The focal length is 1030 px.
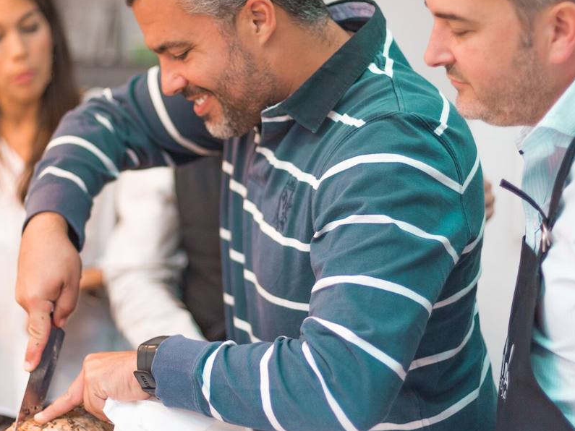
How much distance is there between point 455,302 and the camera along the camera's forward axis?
1333mm

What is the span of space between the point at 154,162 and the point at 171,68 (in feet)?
1.32

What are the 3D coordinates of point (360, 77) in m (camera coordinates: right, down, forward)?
(0.10, -0.18, 1.36)

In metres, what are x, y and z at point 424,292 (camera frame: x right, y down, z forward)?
(0.15, 0.08, 1.15)

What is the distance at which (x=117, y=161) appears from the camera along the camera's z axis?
1.70m

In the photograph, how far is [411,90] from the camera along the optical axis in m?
1.34

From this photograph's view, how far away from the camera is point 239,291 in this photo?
1.53 meters

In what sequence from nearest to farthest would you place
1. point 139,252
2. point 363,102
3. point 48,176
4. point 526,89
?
point 526,89 < point 363,102 < point 48,176 < point 139,252

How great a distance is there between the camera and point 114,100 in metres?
1.75

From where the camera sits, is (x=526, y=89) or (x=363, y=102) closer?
(x=526, y=89)

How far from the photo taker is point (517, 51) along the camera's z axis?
1071 millimetres

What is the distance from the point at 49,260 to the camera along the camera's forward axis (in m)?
1.43

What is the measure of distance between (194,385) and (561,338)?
401 millimetres

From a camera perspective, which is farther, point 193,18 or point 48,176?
point 48,176

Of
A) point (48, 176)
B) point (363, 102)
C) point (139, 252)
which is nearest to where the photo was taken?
point (363, 102)

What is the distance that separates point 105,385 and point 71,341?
1.00 metres

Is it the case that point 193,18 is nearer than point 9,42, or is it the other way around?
point 193,18

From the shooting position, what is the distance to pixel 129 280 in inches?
81.1

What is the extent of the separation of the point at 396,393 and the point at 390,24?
2.54m

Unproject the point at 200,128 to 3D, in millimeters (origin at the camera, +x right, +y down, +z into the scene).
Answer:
(-143, -144, 1688)

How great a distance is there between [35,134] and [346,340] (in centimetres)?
141

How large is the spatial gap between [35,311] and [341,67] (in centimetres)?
53

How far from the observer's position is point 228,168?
1575 mm
